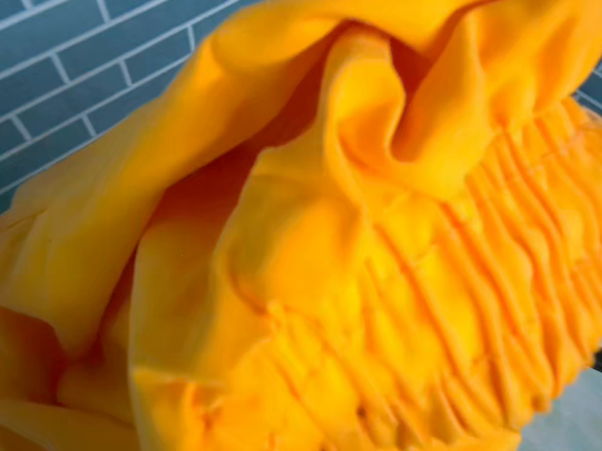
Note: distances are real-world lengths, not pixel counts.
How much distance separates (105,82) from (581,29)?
19.61 inches

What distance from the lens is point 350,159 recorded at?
0.202 feet

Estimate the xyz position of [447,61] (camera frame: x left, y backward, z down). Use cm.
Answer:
(-2.1, -6.1, -2.2)

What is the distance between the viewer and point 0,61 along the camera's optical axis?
0.364 m

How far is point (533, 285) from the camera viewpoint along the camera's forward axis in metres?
0.071

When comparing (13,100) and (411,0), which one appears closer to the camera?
(411,0)

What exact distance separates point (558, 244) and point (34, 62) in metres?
0.467

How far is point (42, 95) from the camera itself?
41.6cm

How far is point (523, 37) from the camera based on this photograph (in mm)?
62

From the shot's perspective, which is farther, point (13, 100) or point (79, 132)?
point (79, 132)

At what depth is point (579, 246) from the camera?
73 millimetres

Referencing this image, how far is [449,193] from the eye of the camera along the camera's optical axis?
65mm

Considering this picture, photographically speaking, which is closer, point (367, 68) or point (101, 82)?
point (367, 68)

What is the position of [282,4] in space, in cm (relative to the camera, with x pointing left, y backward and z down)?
(0.3, -5.9, -3.0)

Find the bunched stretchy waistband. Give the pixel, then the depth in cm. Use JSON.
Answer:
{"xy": [493, 288], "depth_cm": 6.8}

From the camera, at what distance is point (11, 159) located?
1.443 ft

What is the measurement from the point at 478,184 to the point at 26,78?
0.463 m
